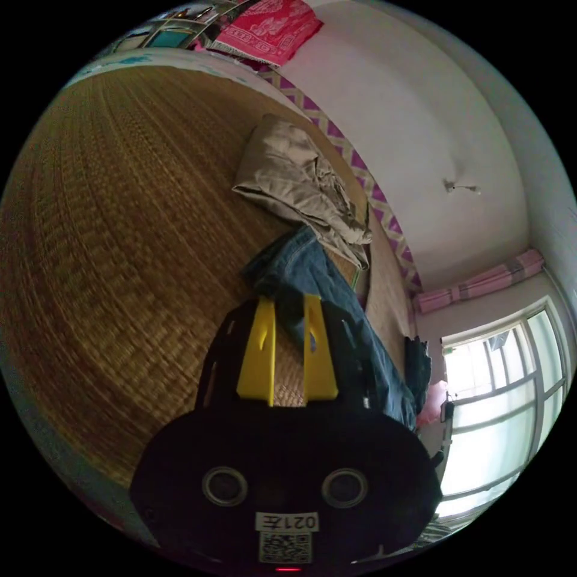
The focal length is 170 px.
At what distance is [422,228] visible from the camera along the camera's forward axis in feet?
5.967

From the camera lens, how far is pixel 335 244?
0.446 meters

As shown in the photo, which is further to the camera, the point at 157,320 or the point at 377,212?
the point at 377,212

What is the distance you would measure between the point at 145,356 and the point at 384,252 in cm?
165.1

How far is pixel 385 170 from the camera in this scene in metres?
1.549

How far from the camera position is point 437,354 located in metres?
1.715

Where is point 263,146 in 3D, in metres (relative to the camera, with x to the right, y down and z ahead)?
(-0.057, -0.301, 0.261)

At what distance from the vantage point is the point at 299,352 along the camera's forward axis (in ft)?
0.825

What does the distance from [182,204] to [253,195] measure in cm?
12.1

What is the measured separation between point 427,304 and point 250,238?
2.867 meters

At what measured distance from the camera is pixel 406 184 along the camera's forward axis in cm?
155.8

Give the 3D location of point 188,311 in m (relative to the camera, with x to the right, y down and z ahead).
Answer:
(-0.113, 0.018, 0.164)

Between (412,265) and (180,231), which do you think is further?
(412,265)

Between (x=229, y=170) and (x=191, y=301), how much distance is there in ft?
0.846

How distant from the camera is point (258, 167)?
0.777 feet

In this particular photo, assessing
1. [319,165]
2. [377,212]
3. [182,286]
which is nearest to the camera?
[182,286]

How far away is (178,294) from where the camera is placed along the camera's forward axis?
0.161m

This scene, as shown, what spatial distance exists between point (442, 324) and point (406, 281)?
908 mm

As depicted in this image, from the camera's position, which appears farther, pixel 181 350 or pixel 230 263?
pixel 230 263

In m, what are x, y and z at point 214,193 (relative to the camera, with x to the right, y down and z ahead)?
(-0.122, -0.162, 0.225)

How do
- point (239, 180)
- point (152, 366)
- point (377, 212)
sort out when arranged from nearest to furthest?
point (152, 366)
point (239, 180)
point (377, 212)

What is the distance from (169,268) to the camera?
15.9 cm

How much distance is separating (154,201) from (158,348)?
0.179 metres
